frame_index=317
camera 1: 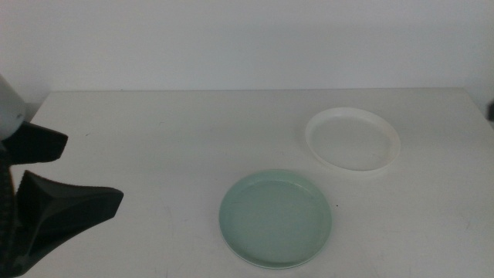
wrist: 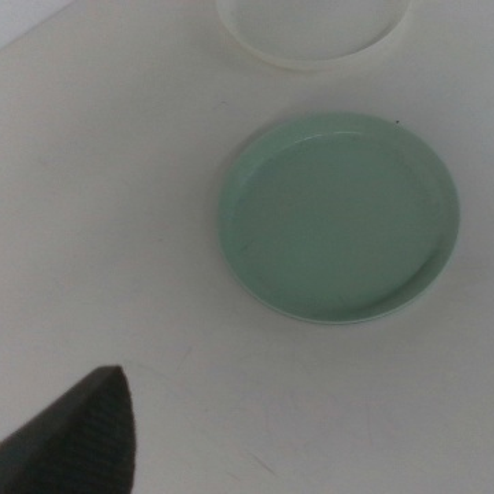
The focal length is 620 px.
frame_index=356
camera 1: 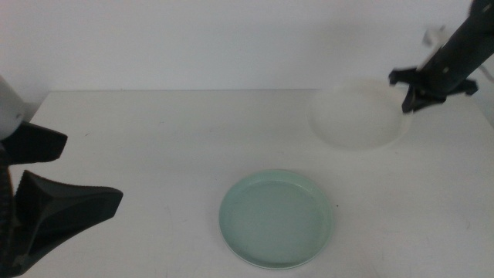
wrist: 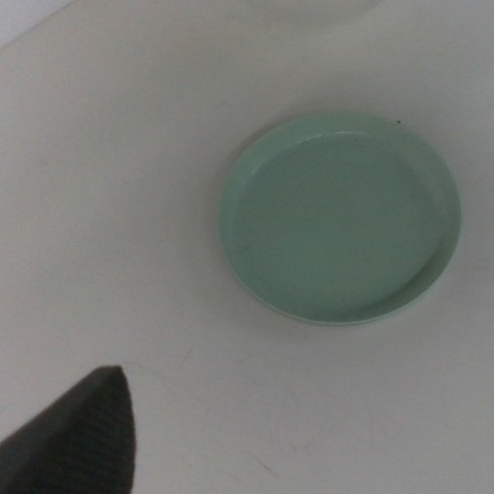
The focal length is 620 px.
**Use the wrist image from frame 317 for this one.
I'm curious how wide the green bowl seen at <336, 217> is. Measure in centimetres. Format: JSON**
{"answer_cm": 19.2}

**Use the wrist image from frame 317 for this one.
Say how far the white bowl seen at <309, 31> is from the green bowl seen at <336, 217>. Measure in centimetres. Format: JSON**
{"answer_cm": 22.9}

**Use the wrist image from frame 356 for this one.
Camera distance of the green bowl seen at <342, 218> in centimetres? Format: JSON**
{"answer_cm": 50.6}

